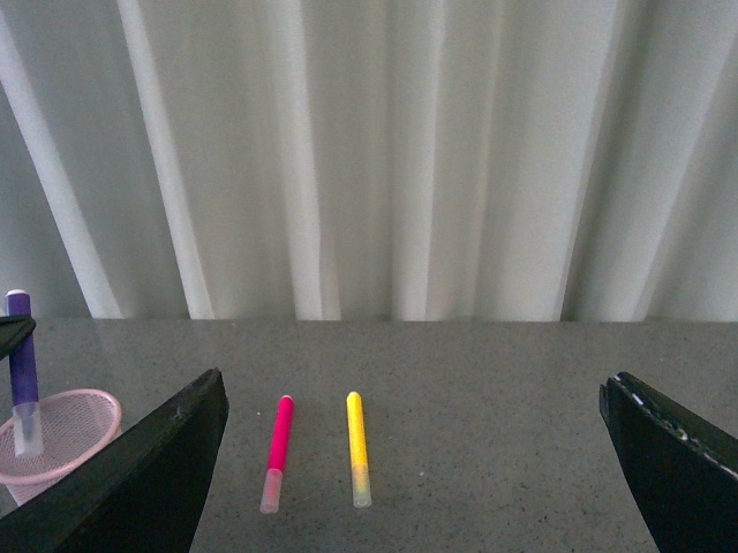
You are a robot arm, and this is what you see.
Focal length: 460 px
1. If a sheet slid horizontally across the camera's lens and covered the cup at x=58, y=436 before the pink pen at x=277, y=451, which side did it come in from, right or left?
Left.
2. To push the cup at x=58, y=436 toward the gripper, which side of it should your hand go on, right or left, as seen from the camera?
Left.
